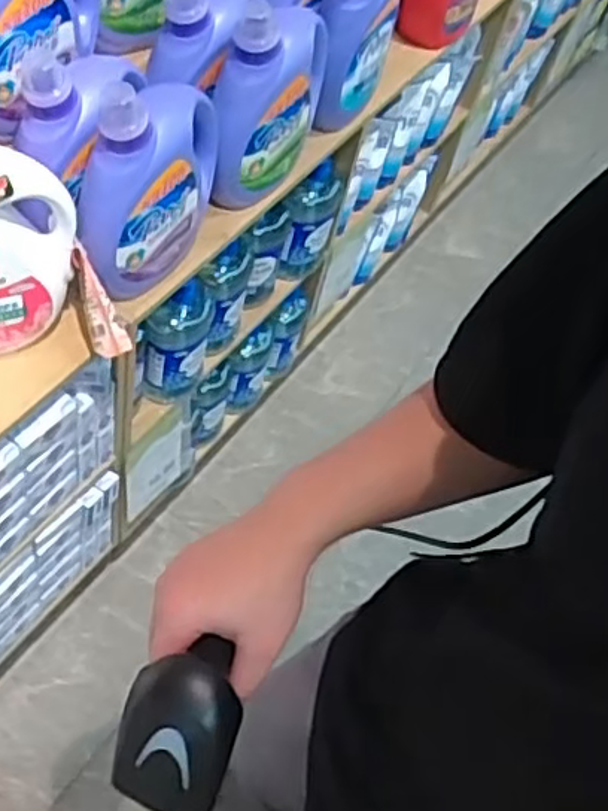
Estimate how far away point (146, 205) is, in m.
1.06
